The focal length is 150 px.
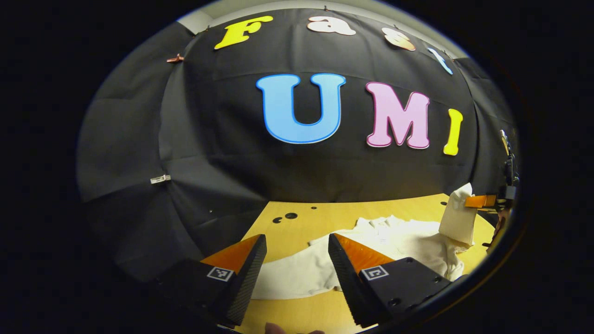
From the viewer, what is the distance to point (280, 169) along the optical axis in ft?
2.027

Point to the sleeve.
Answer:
[457, 216]

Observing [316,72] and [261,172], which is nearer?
[316,72]

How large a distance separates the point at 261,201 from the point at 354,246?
0.632 m

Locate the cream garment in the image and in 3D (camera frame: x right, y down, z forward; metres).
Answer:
(403, 243), at (0.339, 0.262, 0.324)

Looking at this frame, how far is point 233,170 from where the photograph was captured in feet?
2.025

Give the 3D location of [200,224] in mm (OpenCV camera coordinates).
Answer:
(-449, 288, 547)

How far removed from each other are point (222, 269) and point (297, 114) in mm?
532

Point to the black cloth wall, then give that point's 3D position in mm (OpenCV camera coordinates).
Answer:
(209, 153), at (-386, -88, 579)

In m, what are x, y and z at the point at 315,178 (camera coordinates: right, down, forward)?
(0.082, 0.038, 0.627)

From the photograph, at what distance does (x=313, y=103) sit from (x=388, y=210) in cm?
59.7

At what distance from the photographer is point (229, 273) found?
61 millimetres

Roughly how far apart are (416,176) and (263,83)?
0.834 m

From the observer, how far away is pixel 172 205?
45.5cm

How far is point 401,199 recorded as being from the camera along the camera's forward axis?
2.054 ft

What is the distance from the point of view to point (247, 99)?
484 mm

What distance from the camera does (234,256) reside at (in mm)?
90

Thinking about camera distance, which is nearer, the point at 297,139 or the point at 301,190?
the point at 297,139

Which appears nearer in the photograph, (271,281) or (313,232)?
(271,281)

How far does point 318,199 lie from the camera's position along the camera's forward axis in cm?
67.3
